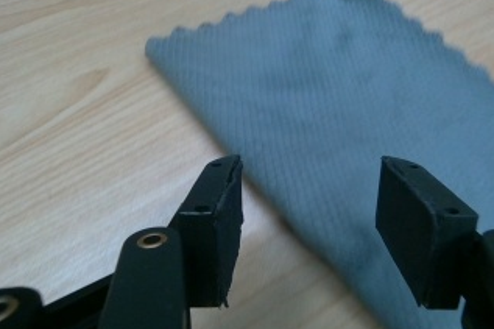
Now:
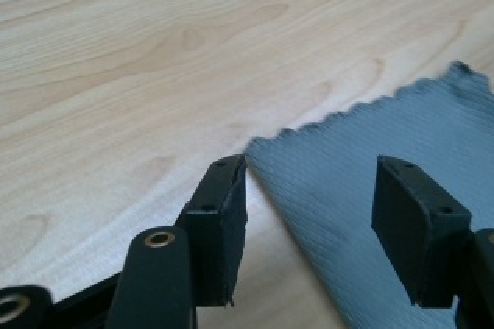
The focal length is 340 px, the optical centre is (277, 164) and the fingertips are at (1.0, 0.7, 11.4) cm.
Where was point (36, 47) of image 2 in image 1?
out of view
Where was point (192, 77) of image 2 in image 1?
[128, 7]
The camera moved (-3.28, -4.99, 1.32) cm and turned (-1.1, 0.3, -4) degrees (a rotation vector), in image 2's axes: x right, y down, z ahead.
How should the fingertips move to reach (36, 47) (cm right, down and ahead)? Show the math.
Same point in image 1: out of view, so can't triangulate
Depth ≈ 16.4 cm
Right of the camera ≈ -11.8 cm
Down from the camera ≈ -5.7 cm
Offset = (right, down, depth) − fingertips = (-11.8, -5.7, 16.4) − (1.0, 0.7, 11.4) = (-12.8, -6.4, 5.0) cm
Would the fingertips close on that exact spot? no
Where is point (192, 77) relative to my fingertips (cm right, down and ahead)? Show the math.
Same point in image 1: (128, 7)
Lens distortion: small
With the camera's turn undone = (128, 7) rotated by (1.1, -0.3, 4) degrees = (136, -12)
Shift in y = -12 − 77 = -89 px
Pixels from centre = -12 − 164 = -176 px
Depth = (focal length × move down − pixels from centre × move ahead) ÷ shift = (340 × (-4.99) − (-176) × 1.32) ÷ (-89) = (-1696.6 − (-232.32)) ÷ (-89) = -1464.28 ÷ (-89) = 16.5 cm
Right of the camera = (x − centre x) × depth ÷ focal length = (192 − 277) × 16.5 ÷ 340 = -4.1 cm
Down from the camera = (y − centre y) × depth ÷ focal length = (77 − 164) × 16.5 ÷ 340 = -4.2 cm
Offset = (right, down, depth) − fingertips = (-4.1, -4.2, 16.5) − (1.0, 0.7, 11.4) = (-5.1, -4.9, 5.1) cm
Would the fingertips close on that exact spot? no
